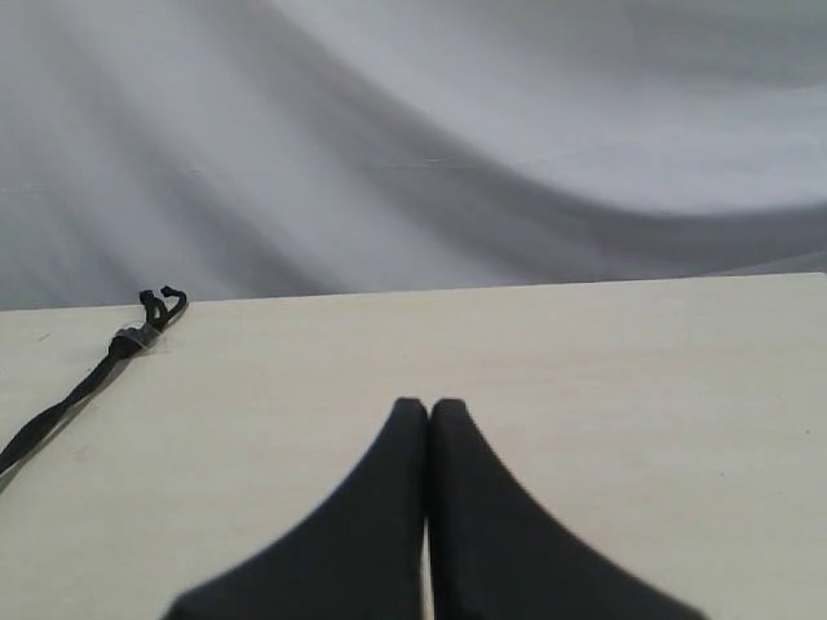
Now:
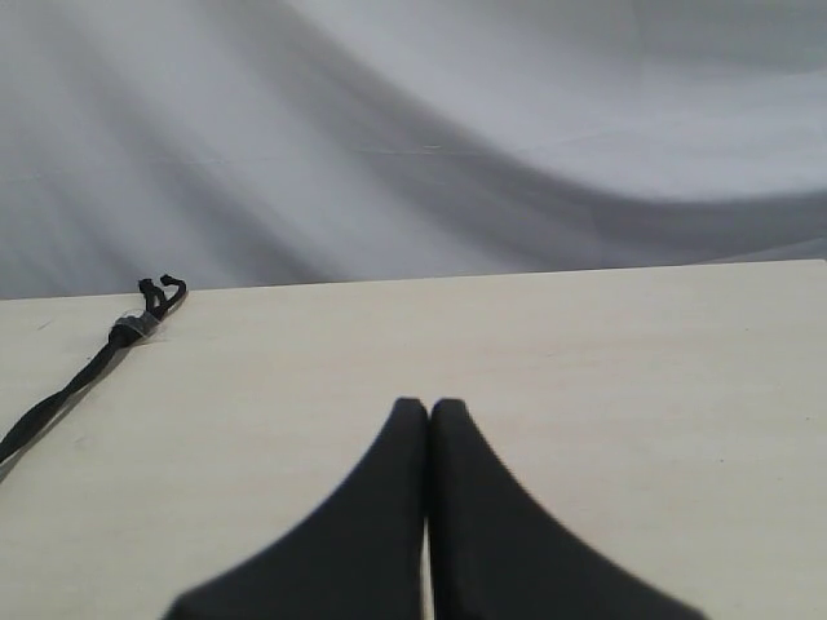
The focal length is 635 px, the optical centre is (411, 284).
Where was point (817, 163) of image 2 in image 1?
[816, 177]
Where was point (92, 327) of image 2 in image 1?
[92, 338]
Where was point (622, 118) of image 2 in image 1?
[622, 132]
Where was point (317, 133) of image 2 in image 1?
[318, 146]
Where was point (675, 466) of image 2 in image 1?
[678, 479]
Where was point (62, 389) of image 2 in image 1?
[62, 400]
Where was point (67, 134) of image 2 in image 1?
[70, 147]
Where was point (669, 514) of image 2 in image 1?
[674, 527]
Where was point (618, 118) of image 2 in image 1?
[618, 132]
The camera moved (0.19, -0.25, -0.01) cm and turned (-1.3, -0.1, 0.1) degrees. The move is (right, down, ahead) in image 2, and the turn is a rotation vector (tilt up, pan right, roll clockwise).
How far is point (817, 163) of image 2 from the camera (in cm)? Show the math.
Same point in image 1: (816, 177)
Lens distortion: small
Without the rotation = (816, 177) rotated by (1.3, 0.1, -0.1) degrees = (819, 161)
Shift in x = 819 - 817 = 2 px, too small to triangulate
Estimated depth ≈ 84.7 cm
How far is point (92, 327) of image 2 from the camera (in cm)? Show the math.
Same point in image 1: (92, 338)
Lens distortion: small
Without the rotation = (92, 338) rotated by (1.3, 0.1, -0.1) degrees = (94, 324)
Shift in y = 324 - 327 = -3 px, too small to triangulate
Estimated depth ≈ 66.2 cm
